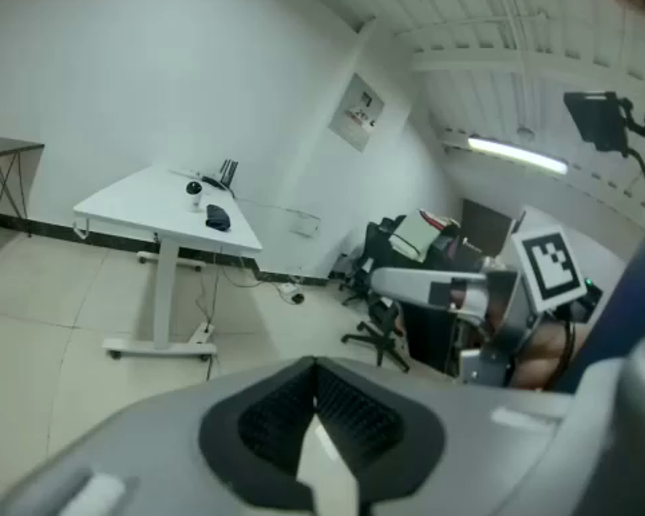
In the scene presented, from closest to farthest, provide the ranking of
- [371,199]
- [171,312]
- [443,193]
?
1. [171,312]
2. [371,199]
3. [443,193]

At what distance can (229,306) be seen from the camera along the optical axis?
1340 mm

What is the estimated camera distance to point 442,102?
2032 millimetres

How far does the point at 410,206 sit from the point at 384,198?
72.7cm

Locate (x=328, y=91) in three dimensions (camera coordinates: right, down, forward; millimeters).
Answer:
(78, -1445, 1468)

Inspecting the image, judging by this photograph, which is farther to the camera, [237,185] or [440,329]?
[237,185]

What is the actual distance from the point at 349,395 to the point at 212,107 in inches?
69.34

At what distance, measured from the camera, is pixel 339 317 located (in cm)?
192.6

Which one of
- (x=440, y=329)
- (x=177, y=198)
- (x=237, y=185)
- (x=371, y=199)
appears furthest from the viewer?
(x=371, y=199)

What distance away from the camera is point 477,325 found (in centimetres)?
14.2

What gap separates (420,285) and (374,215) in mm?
2324

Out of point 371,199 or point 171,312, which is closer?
point 171,312

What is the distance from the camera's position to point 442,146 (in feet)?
9.080

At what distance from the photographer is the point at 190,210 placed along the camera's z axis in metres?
0.639

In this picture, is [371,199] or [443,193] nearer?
[371,199]

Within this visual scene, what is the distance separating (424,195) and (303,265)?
2268 mm

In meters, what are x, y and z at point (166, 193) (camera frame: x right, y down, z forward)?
(-0.673, -0.290, 0.711)

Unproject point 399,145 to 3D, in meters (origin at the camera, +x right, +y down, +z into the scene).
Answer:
(0.936, -1.350, 2.187)

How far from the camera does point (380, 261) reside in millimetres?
2041

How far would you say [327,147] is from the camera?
158.5cm

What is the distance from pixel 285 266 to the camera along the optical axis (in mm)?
1977

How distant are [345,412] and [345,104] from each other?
194.1 centimetres

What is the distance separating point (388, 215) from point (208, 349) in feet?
7.980
